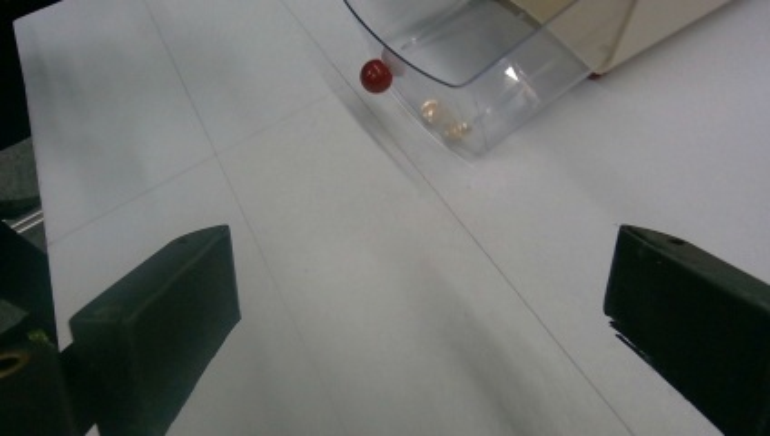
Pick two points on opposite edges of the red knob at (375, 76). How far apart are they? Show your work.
True span ≈ 1.6 cm
Opposite edges: (364, 65), (387, 88)
Span in pixels = √((387 − 364)² + (88 − 65)²) = 33 px
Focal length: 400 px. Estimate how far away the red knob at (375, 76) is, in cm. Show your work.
Depth = focal length × true span ÷ span in pixels = 400 × 1.6 ÷ 33 = 19.4 cm
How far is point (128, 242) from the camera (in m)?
0.216
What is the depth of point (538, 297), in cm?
17.1
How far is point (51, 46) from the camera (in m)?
0.313
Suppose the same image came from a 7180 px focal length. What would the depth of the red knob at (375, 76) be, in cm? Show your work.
Depth = focal length × true span ÷ span in pixels = 7180 × 1.6 ÷ 33 = 348.1 cm
